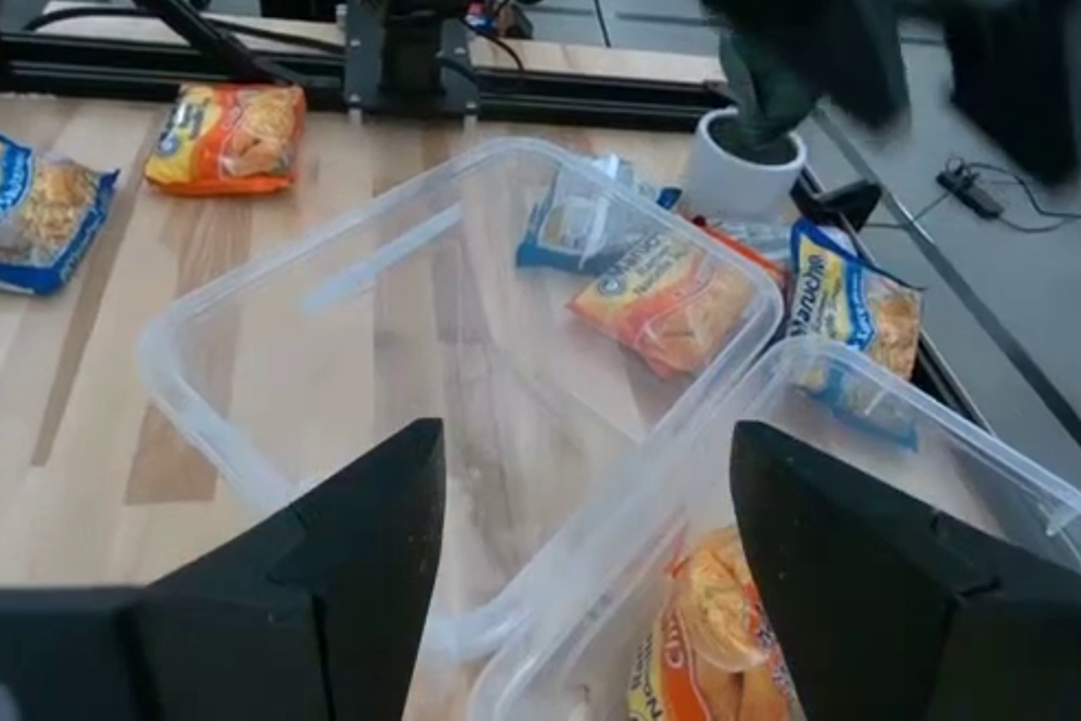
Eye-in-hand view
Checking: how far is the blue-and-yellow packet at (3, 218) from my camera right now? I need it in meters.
Around 0.471m.

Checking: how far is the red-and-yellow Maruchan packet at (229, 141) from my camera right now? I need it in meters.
Around 0.555m.

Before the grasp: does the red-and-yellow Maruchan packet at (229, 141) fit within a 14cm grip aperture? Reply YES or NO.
YES

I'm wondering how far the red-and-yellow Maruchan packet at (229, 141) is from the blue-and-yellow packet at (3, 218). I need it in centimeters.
Close to 16.2cm.

